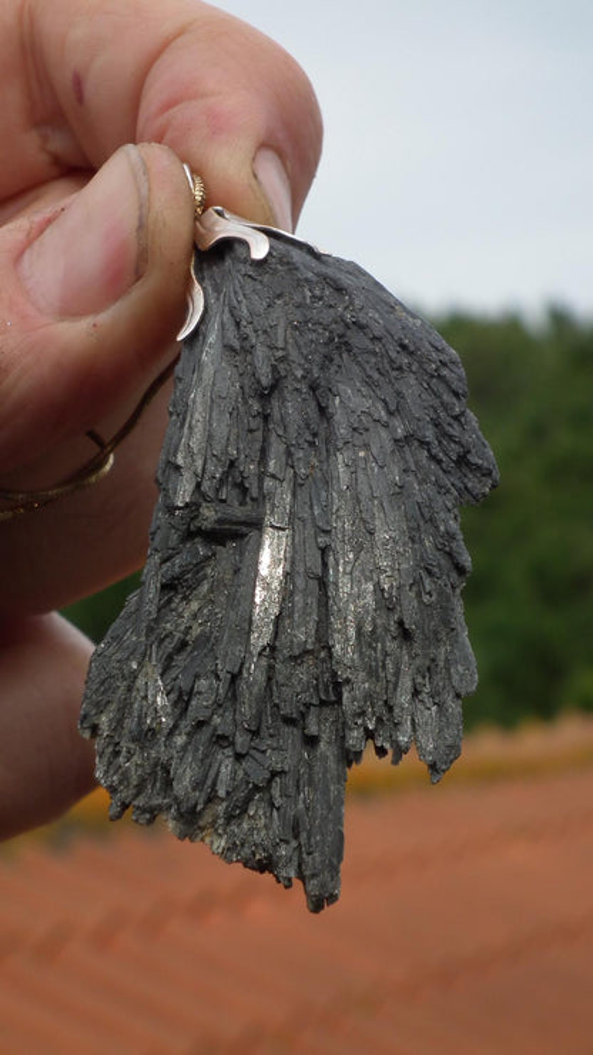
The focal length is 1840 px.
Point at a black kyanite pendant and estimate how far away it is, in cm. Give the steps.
Location: (291, 563)
Edges: (251, 866), (337, 261)
Apparent size = √((337 − 251)² + (866 − 261)²) = 611 px
Physical size ≈ 4.8 cm
Depth = focal length × physical size ÷ apparent size = 1840 × 4.8 ÷ 611 = 14.5 cm
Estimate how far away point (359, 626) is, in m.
0.143
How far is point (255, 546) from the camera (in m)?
0.145
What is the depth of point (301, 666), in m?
0.142
